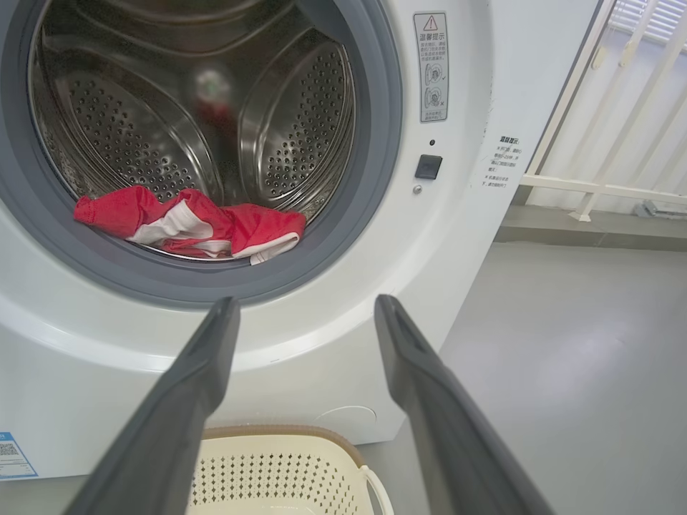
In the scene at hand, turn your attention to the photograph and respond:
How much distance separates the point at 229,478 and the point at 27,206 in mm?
400

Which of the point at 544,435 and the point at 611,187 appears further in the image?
the point at 611,187

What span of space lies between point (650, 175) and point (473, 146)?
184.8 cm

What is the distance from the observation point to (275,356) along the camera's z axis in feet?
1.320

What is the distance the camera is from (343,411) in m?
0.495

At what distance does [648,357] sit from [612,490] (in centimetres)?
48.7

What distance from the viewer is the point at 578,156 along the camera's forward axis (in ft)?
5.024

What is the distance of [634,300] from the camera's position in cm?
118.1

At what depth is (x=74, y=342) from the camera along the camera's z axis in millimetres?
317

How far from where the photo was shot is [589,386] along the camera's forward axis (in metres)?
0.825

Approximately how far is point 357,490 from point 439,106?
0.423 meters

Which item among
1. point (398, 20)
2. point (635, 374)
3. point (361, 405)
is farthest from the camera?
point (635, 374)

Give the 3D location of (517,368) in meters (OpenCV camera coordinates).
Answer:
(0.386, 0.249, 0.827)

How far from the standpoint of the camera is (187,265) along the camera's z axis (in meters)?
0.373

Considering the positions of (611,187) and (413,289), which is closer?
(413,289)

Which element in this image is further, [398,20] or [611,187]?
[611,187]

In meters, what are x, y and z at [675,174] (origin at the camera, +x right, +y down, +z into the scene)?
(1.511, -0.382, 1.688)

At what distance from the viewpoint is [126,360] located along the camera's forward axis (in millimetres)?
346

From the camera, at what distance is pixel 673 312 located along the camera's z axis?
1.172 metres

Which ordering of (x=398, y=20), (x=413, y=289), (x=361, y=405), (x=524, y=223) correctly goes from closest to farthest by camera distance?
1. (x=398, y=20)
2. (x=413, y=289)
3. (x=361, y=405)
4. (x=524, y=223)

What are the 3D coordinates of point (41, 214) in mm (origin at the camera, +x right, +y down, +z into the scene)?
(-247, -35, 255)

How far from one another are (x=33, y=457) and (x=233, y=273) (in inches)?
13.71

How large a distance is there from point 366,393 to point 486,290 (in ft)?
2.325
